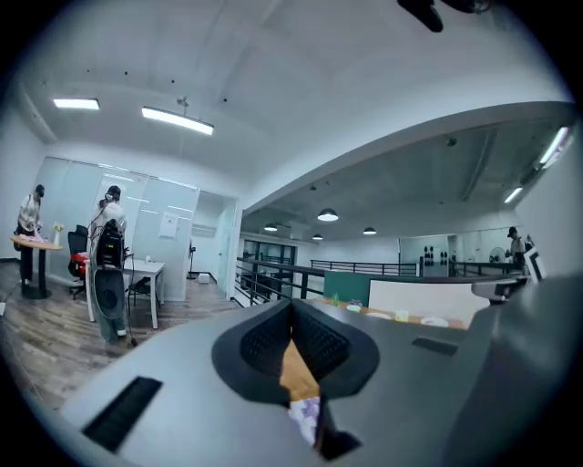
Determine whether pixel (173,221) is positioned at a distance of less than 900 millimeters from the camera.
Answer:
Nope.
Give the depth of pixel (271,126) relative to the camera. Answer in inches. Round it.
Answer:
It's 92 inches away.
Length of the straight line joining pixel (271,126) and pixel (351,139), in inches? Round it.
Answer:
Straight line: 74 inches.
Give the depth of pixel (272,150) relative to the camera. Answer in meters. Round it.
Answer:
Maybe 2.91 meters.
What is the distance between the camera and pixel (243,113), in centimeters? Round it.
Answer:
201 centimeters or so.
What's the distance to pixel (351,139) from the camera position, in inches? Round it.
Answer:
Pixel (351,139) sits about 49 inches away.
